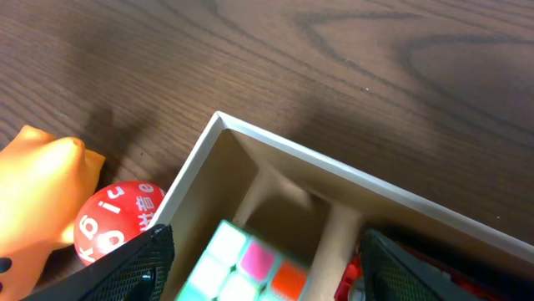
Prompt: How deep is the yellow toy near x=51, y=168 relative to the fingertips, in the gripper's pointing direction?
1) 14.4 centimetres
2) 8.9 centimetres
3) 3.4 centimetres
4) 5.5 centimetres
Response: 2)

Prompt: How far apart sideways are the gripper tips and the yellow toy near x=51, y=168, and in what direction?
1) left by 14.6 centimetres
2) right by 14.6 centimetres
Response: 1)

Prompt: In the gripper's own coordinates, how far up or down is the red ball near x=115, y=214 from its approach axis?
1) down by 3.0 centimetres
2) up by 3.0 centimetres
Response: 1)

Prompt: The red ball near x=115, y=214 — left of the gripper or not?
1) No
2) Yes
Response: 2)

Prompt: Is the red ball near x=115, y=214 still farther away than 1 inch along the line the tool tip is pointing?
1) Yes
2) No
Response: 1)

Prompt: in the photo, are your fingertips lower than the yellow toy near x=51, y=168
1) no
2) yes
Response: 2)

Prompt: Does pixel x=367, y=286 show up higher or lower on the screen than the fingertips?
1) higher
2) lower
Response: 2)

